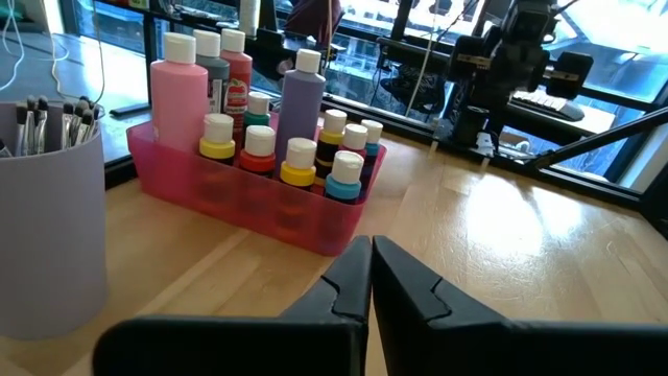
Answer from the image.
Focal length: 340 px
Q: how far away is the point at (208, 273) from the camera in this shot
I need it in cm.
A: 28.7 cm
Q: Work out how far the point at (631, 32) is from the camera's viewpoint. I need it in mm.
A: 2724 mm
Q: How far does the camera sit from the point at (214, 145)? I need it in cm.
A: 32.7 cm
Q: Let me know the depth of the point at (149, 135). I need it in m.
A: 0.346 m
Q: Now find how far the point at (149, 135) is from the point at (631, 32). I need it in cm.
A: 372.8 cm
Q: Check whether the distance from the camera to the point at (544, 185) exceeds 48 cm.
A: yes
